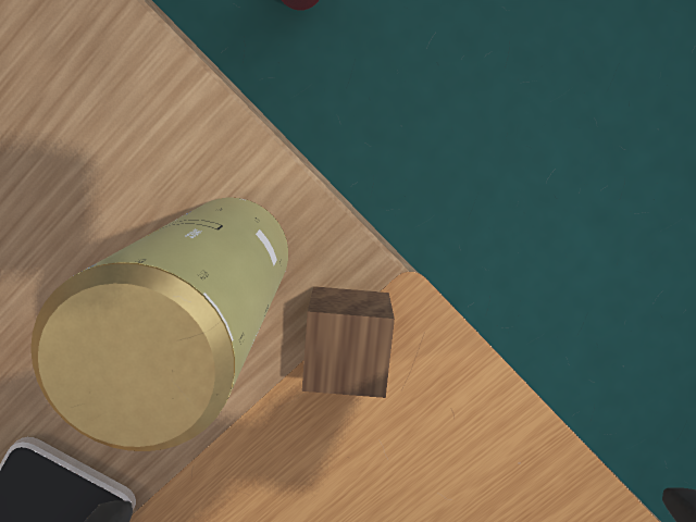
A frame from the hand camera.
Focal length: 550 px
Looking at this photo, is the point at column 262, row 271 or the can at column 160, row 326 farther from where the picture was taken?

the point at column 262, row 271

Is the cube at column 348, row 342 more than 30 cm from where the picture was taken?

no

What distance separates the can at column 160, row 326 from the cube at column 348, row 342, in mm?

roughly 115 mm

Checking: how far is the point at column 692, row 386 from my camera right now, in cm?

roughly 122.1 cm

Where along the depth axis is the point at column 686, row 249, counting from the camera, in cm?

roughly 114.6 cm

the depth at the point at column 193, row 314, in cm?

roughly 13.7 cm

